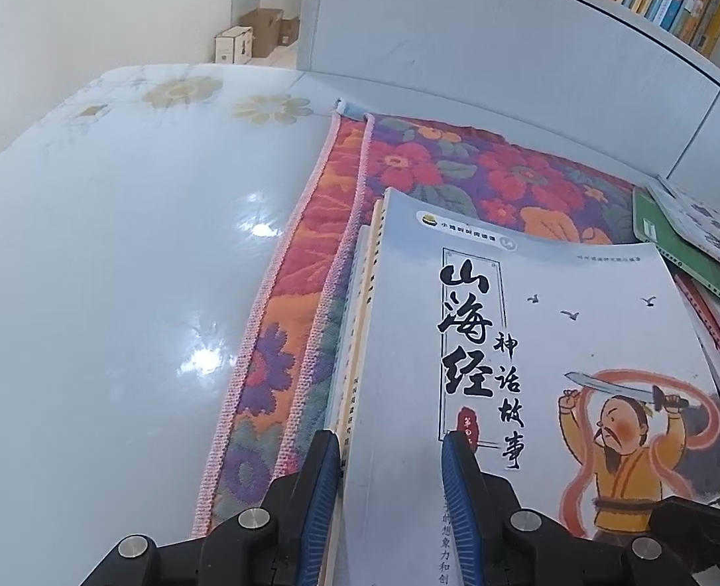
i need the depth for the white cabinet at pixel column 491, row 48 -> 0.373 meters or so.
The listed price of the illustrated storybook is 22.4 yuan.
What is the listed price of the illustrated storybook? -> 22.4 yuan
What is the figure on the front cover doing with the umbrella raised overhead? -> It is a sword, not an umbrella.
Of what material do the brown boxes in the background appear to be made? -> Cardboard, apparently.
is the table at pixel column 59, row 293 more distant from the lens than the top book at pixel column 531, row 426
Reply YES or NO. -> YES
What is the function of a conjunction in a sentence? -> A conjunction joins words, phrases or clauses together.
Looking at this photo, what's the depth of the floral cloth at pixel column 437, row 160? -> It's about 0.289 meters away.
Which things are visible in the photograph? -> Books, a floral cloth, a table, boxes, shelving and gripper fingers.
